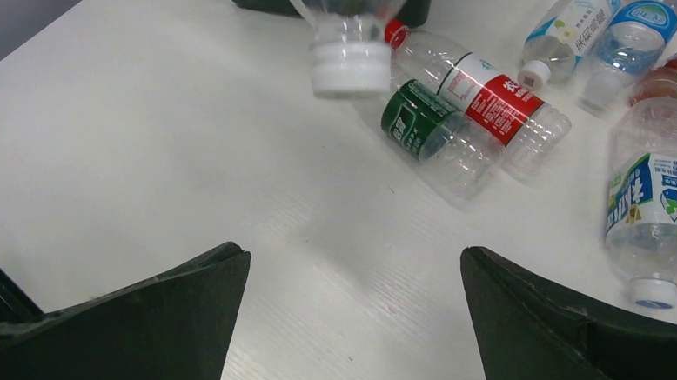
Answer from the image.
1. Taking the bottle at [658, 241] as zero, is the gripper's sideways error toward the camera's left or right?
left
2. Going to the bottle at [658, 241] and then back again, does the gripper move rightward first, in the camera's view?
yes
